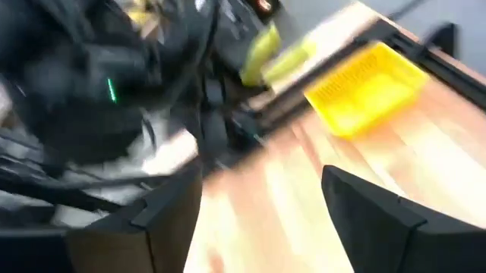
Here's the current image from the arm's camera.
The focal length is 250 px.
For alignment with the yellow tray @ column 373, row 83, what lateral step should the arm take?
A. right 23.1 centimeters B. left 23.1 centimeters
A
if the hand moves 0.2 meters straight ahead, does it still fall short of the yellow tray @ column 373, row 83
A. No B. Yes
B
